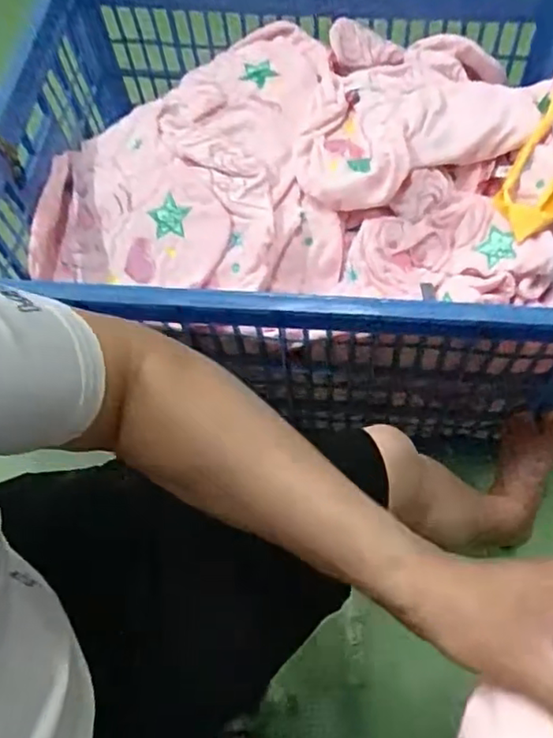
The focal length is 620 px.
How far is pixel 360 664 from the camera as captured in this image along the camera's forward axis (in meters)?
0.91

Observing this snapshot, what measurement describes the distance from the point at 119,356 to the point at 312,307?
1.159 ft

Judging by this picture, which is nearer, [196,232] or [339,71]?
[196,232]

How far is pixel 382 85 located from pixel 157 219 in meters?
0.42

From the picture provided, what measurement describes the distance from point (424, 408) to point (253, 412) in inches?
23.81

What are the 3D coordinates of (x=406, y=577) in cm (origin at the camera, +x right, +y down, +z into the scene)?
(7.1, 11.3, 32.2)

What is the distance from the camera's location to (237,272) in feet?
2.81

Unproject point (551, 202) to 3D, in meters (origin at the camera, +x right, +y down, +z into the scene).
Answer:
(0.376, -0.227, 0.826)

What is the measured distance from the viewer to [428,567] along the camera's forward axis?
32.1cm

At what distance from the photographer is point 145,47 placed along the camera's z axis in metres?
1.14

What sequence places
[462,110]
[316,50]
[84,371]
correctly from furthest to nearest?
[316,50] > [462,110] > [84,371]

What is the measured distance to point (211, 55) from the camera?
1.11 meters

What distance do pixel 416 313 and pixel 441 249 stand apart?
23.5cm

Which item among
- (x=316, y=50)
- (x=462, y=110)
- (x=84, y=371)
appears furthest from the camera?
(x=316, y=50)

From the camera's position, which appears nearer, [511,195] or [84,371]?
[84,371]

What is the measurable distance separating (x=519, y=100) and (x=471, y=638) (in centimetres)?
91.4

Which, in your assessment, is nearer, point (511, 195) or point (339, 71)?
point (511, 195)

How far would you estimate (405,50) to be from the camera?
103.0 centimetres

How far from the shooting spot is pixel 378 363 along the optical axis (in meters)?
0.83

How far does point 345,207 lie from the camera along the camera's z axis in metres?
0.89

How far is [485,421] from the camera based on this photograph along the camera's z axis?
94.2 cm

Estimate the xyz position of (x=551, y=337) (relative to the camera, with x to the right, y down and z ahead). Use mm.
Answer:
(322, -37, 696)

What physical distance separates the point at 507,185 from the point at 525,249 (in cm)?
13.1
